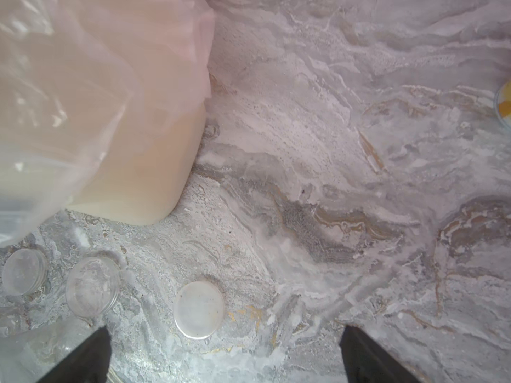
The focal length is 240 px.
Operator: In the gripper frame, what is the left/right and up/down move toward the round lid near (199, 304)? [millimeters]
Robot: Shift 30 mm to the left and 123 mm down.
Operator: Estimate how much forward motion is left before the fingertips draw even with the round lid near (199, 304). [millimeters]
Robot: Approximately 131 mm.
